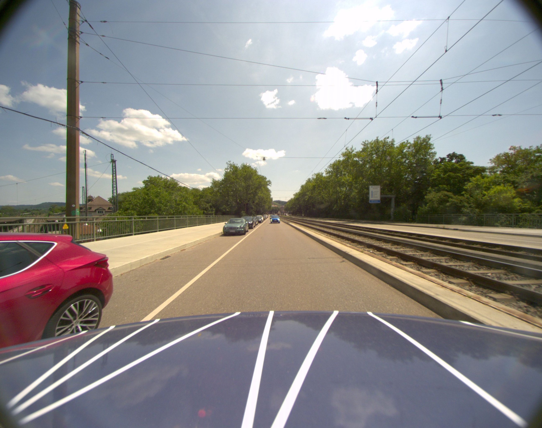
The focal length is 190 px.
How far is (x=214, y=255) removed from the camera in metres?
8.08

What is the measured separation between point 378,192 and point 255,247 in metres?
31.0

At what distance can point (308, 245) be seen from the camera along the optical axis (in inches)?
390

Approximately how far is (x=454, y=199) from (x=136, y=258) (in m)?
32.1

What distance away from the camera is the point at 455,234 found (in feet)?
46.6

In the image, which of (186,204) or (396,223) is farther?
(396,223)

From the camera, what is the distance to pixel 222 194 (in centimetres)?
4980

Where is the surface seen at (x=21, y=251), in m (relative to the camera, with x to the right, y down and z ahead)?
(-2.80, 0.39, 2.13)

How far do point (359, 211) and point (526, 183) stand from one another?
28.0 metres

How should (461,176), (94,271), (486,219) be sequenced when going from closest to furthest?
(94,271) < (486,219) < (461,176)

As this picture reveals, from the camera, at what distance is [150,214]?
74.4 feet

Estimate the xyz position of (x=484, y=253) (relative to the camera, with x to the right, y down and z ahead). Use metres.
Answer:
(6.89, 1.20, 6.17)

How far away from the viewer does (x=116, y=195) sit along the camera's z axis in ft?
102

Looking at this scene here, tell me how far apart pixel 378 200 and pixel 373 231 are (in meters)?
21.0

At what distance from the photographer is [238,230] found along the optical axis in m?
14.6

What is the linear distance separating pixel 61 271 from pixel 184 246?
7.16 meters

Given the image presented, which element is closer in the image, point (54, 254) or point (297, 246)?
point (54, 254)

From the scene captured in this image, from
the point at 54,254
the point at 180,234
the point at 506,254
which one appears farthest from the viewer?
the point at 180,234

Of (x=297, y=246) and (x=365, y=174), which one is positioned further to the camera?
(x=365, y=174)

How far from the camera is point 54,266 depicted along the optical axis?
7.36 ft

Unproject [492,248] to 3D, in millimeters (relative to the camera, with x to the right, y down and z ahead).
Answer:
(8323, 1230, 7174)

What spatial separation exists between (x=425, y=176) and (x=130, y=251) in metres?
41.6

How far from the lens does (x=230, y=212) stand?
46.4 m
